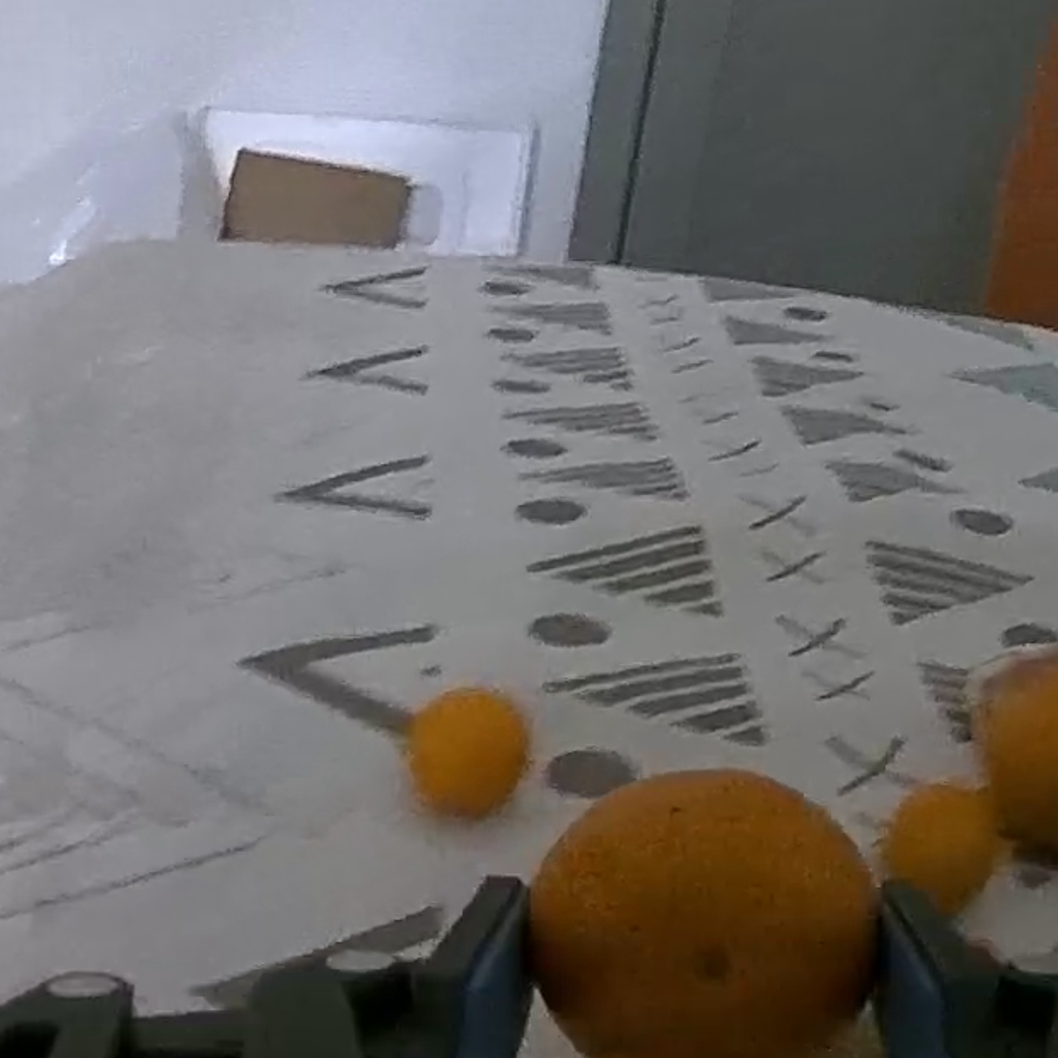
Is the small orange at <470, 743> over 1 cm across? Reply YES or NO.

YES

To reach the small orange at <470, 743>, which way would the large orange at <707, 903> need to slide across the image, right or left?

left

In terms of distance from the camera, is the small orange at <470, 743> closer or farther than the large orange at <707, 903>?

farther

